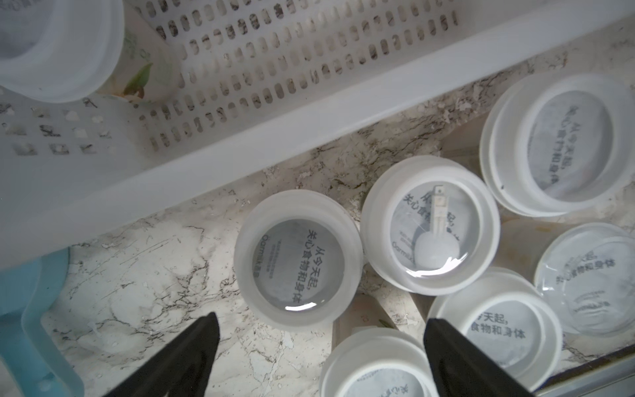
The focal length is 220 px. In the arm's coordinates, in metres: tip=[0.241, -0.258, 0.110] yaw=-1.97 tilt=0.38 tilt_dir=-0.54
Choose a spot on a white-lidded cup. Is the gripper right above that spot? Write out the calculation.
White-lidded cup: pixel (298, 257)
Going straight down, the gripper lands at: (318, 303)
Offset right in the picture ≈ -0.011 m
Offset up in the picture ≈ 0.023 m
Picture right, in the arm's axes = (cos(yaw), sin(yaw)) = (cos(-1.97), sin(-1.97)) = (-0.389, -0.921)
Picture up, in the arm's axes = (-sin(yaw), cos(yaw)) = (0.921, -0.389)
Move = offset right × picture right + offset up × picture up = -0.011 × (-0.389, -0.921) + 0.023 × (0.921, -0.389) = (0.025, 0.001) m
New position = tip + move = (0.241, -0.258) + (0.025, 0.001) = (0.266, -0.257) m
Length of the move = √(0.025² + 0.001²) = 0.025 m
Lined up (within 0.02 m)? 0.025 ≥ 0.02, so no
